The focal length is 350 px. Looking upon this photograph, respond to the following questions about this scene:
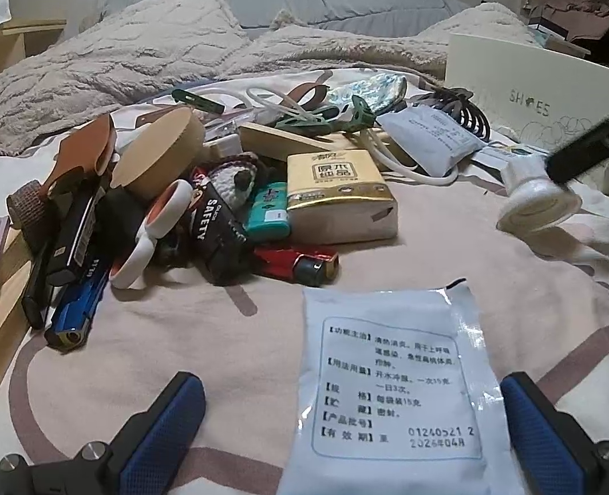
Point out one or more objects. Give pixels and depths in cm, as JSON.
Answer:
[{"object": "black SAFETY pouch", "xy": [215, 233], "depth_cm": 15.6}, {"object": "round wooden box", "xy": [158, 155], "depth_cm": 17.2}, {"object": "yellow tissue pack", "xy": [338, 193], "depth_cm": 16.5}, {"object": "red lighter", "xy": [295, 264], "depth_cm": 15.0}, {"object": "white-and-blue medicine sachet", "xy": [392, 416], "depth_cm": 8.6}]

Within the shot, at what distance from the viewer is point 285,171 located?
0.760ft

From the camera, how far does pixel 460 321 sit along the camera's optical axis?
0.384 ft

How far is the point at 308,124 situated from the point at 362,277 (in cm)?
14.6

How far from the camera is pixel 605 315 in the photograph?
108 mm

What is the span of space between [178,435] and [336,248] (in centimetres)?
11.0

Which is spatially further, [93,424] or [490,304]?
[490,304]

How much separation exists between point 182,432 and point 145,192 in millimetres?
129

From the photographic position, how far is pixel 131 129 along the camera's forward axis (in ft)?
1.325

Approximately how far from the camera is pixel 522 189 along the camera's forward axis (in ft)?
0.513

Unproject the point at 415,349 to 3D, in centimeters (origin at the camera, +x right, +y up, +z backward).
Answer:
(3.6, -3.3, -10.7)

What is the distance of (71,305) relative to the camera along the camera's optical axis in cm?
13.0

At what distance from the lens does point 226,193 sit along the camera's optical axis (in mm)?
190

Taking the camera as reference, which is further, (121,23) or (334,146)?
(121,23)

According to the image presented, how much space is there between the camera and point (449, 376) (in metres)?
0.098

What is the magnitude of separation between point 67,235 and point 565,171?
0.251 meters

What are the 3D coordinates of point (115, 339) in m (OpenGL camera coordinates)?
(-0.076, -0.034, -0.122)

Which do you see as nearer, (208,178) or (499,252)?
(499,252)
